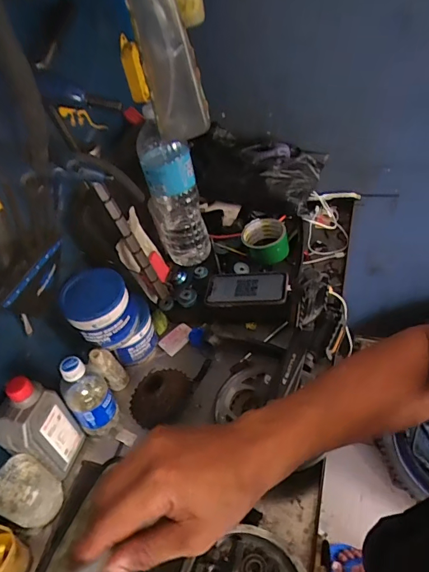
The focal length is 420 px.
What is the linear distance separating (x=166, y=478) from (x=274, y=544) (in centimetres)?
33.5

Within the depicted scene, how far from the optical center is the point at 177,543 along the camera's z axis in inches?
10.84

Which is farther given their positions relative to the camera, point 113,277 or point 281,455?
point 113,277

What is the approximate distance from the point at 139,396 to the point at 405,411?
17.06 inches

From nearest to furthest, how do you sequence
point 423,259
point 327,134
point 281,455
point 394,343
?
point 281,455 → point 394,343 → point 327,134 → point 423,259

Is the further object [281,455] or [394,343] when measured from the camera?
[394,343]

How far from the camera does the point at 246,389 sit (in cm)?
65.2

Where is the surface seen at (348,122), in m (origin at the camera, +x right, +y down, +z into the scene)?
(0.245, -0.300, 0.759)

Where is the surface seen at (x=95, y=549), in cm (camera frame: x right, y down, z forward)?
(-7.3, 16.2, 25.8)

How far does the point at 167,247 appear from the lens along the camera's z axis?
83.8 centimetres

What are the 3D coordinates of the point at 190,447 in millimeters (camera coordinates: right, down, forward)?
(-16, 110, 286)

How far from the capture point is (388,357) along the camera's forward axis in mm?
384

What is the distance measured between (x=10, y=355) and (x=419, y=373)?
51.6cm

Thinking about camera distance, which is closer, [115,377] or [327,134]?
[115,377]

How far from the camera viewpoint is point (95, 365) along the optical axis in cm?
65.2

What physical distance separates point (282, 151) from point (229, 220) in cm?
18.5

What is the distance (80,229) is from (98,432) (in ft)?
1.072

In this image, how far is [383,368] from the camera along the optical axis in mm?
376

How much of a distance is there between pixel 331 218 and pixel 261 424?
73.3 centimetres

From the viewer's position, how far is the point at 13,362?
59.3cm

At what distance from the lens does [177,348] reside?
77.8 centimetres

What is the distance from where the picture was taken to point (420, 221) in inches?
38.75

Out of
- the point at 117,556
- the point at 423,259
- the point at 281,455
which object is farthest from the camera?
the point at 423,259
